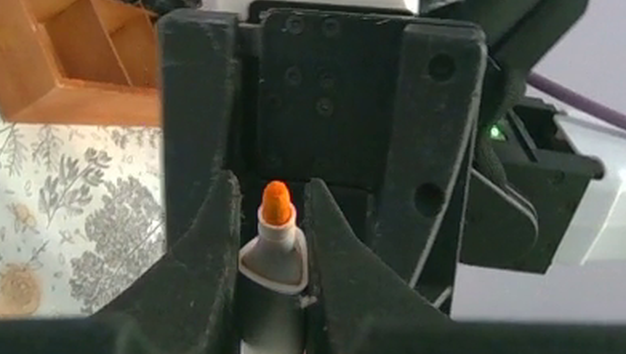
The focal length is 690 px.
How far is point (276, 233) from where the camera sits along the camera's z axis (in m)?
0.113

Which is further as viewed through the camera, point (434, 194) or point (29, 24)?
point (29, 24)

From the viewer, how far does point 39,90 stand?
16.57 inches

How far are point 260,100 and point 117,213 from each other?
33.8 cm

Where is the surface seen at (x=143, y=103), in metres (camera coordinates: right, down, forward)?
(-0.132, -0.057, 0.526)

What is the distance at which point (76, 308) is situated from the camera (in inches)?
16.31

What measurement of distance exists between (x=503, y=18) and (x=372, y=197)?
10.8cm

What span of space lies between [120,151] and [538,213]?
1.162ft

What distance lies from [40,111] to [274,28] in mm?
308

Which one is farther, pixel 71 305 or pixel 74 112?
pixel 74 112

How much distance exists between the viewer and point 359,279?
9.3 centimetres

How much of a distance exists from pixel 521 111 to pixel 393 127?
0.518 ft

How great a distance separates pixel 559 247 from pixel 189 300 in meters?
0.253

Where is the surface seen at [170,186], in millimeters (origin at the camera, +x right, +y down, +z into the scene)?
(-38, 2, 184)

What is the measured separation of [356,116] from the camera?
0.184 metres

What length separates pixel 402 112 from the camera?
17.7 centimetres

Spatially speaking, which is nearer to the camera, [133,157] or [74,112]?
[74,112]

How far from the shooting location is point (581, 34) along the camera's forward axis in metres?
0.681

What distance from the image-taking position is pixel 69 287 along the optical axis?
0.419 metres

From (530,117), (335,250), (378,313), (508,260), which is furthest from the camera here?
(530,117)

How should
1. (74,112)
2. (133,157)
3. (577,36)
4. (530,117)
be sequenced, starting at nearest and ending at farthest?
(530,117) → (74,112) → (133,157) → (577,36)

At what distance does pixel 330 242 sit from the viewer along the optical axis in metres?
0.107

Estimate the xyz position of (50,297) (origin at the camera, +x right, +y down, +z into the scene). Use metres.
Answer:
(-0.152, 0.069, 0.400)
